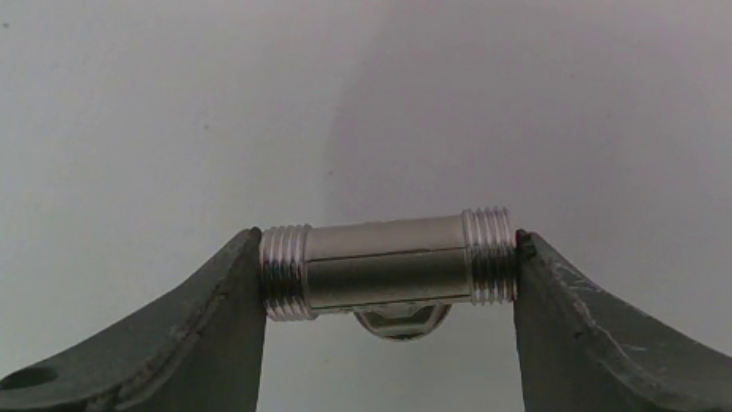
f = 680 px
Operator: Could you estimate how far the small silvery fitting is from the camera?
Robot: approximately 13.5 cm
